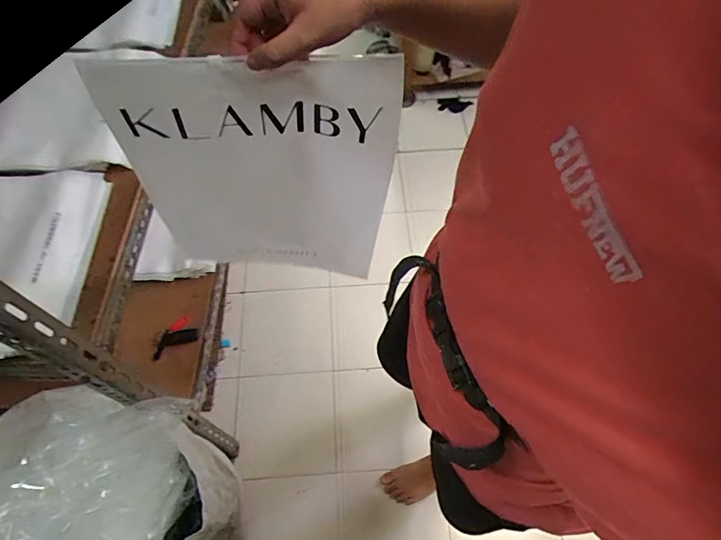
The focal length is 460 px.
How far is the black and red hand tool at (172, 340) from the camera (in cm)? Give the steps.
Edges: (153, 354), (199, 331)
Physical size across the view ≈ 12.3 cm
Size in the image = sqrt((199 - 153)^2 + (354 - 331)^2) = 51 px
Depth = focal length * physical size / size in the image = 460 * 12.3 / 51 = 110.9 cm
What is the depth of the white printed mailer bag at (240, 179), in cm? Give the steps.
Edges: (77, 71), (404, 71)
Physical size across the view ≈ 41.3 cm
Size in the image = 404 - 77 = 327 px
Depth = focal length * physical size / size in the image = 460 * 41.3 / 327 = 58.1 cm
